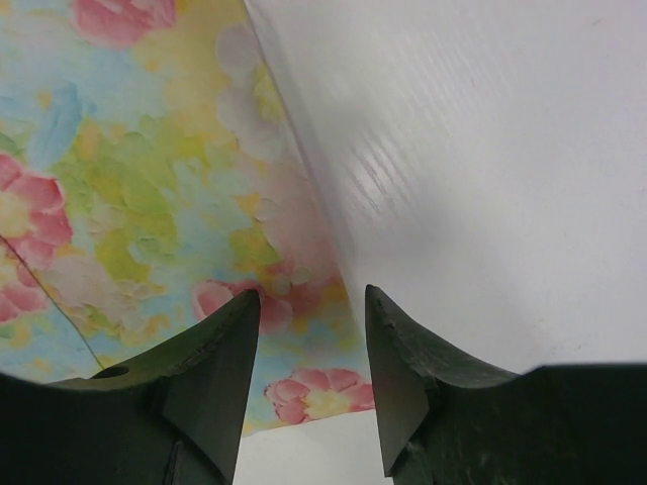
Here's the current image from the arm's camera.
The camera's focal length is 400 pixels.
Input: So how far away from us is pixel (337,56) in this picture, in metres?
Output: It's about 0.126 metres away.
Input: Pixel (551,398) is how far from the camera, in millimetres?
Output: It's about 33 millimetres away.
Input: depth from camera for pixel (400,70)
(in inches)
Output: I'd say 5.1 inches.
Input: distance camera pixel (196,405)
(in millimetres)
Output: Looks like 79 millimetres.
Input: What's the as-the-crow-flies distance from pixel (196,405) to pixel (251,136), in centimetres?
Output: About 8.8 centimetres apart.
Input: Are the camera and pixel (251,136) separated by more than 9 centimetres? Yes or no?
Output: Yes
